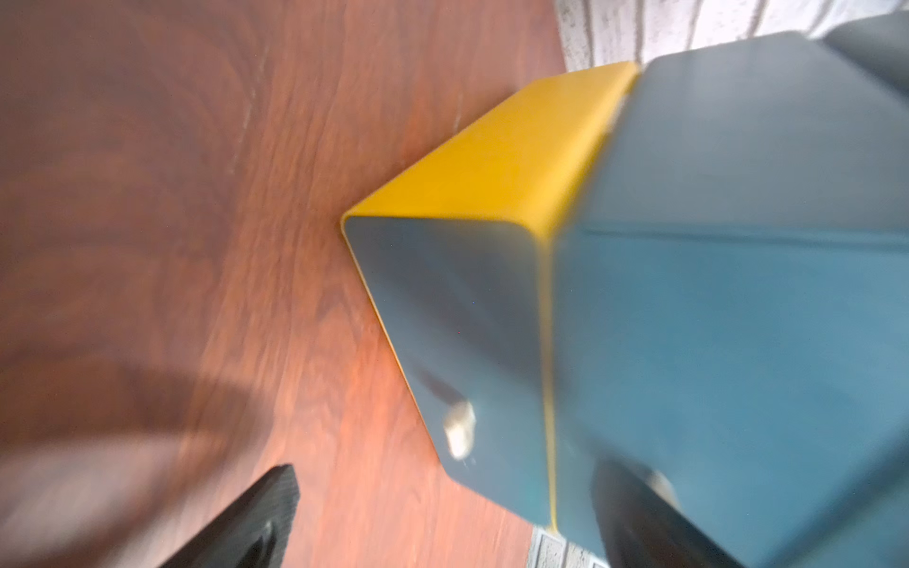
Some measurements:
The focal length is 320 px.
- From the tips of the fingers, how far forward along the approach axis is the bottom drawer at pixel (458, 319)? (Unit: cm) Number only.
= 3.0
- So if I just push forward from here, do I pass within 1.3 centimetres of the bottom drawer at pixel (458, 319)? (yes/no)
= no
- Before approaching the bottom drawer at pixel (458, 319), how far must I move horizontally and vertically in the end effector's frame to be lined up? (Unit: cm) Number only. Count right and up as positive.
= (0.3, 3.1)
